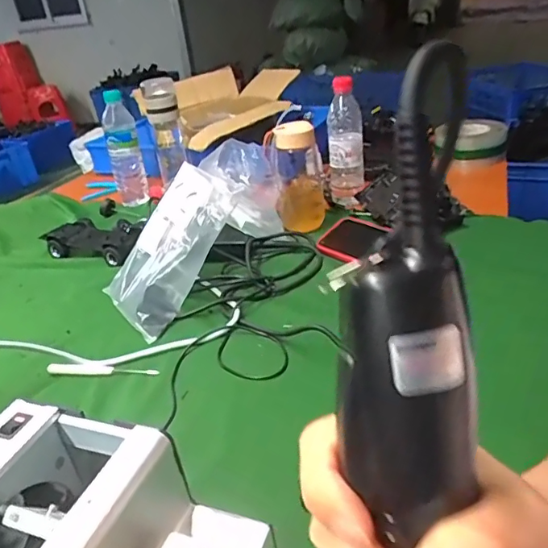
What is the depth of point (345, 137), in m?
0.881
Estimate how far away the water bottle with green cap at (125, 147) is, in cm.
103.9
